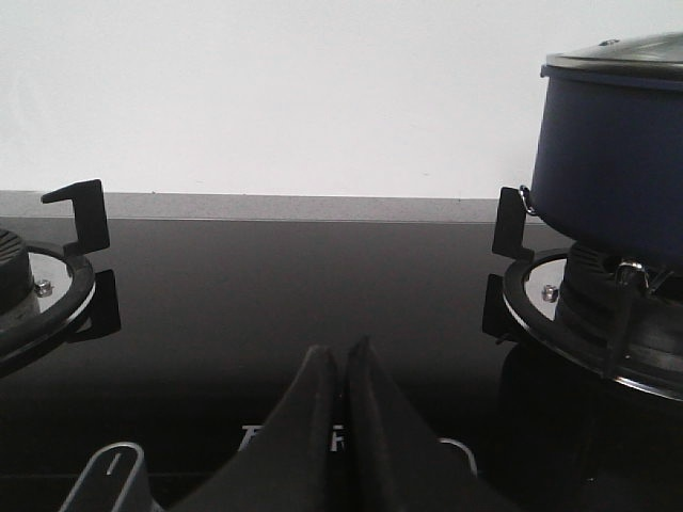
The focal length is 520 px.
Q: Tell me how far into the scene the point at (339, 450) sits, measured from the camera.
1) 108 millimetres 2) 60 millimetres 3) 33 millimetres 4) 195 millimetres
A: 1
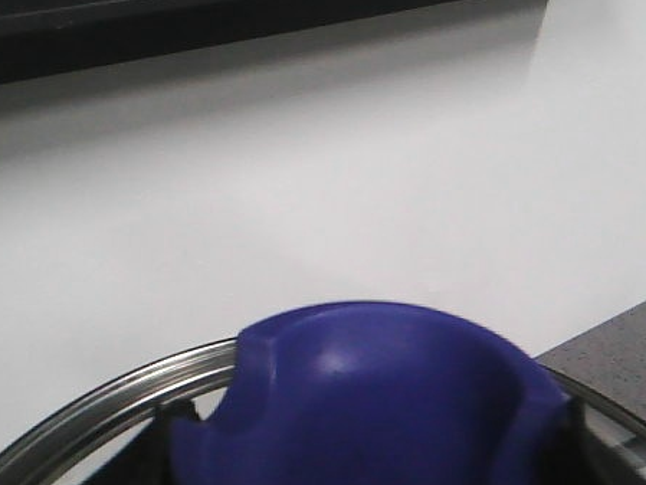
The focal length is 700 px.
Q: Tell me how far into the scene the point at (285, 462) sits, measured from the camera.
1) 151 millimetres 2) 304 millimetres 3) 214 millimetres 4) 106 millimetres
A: 4
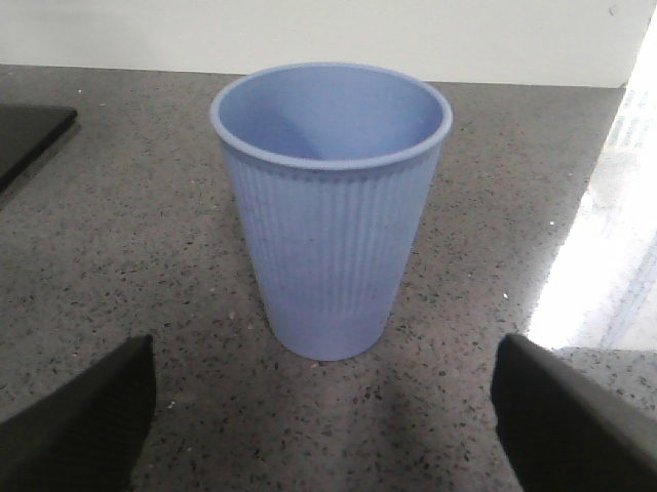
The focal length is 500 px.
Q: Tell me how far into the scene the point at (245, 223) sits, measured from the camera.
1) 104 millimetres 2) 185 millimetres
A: 2
